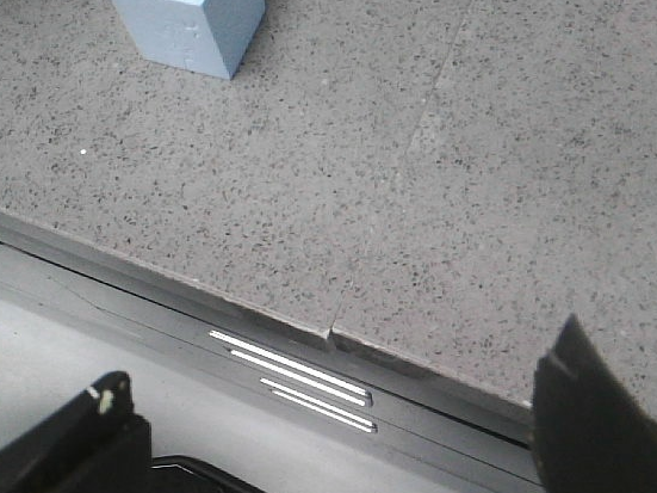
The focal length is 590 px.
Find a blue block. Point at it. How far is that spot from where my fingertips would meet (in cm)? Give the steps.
Where the fingertips would meet: pixel (337, 410), depth ~ 11.7 cm
Blue block: pixel (190, 23), depth ~ 31.7 cm
Forward = object depth - fingertip depth = 31.7 - 11.7 = 20.0 cm
Right of the fingertips ~ -7.4 cm
Down from the fingertips ~ -15.3 cm
Total distance = sqrt(forward**2 + right**2 + down**2) = sqrt(20.0**2 + (-7.4)**2 + (-15.3)**2) = 26.2 cm
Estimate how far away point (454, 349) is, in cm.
28.0
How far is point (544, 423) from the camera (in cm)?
10.9
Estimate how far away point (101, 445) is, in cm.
9.8
